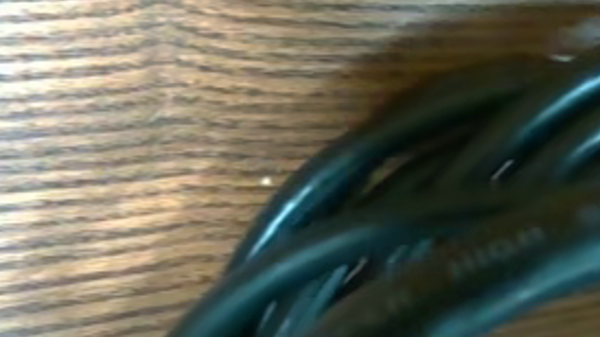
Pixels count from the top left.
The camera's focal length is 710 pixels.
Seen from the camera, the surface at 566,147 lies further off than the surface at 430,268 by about 2.4 cm.
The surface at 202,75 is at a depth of 9.2 cm.
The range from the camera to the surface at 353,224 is 7.9 cm.
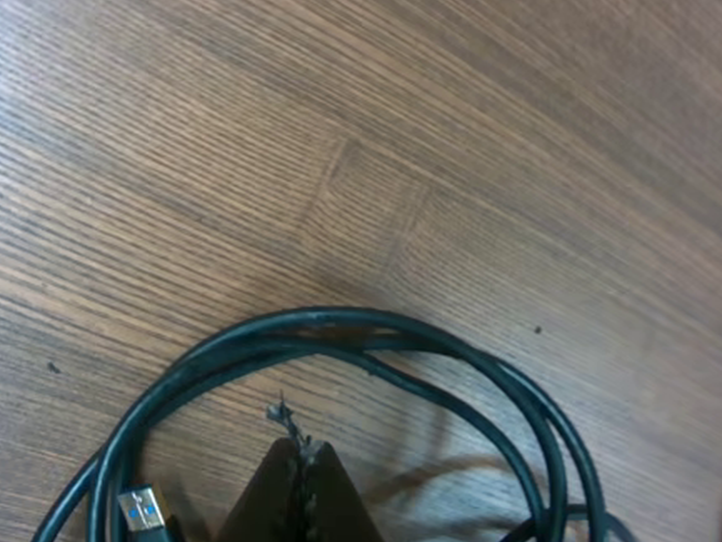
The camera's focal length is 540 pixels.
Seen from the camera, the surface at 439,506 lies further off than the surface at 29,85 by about 6.7 cm.
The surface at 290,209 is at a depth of 18.5 cm.
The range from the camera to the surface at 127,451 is 15.8 cm.
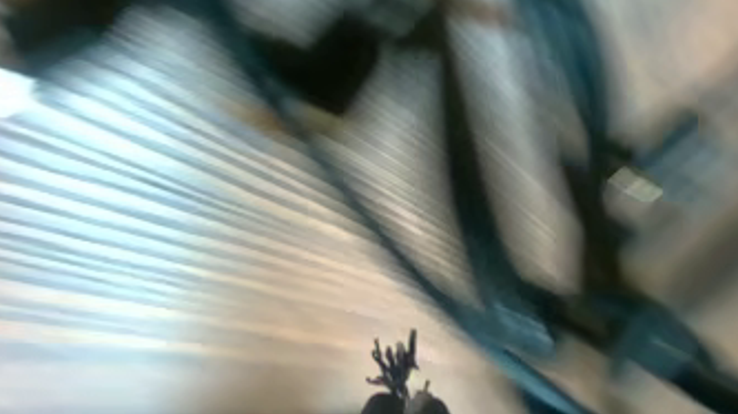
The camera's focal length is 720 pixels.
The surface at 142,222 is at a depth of 23.6 cm.
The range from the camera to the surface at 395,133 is 24.4 cm.
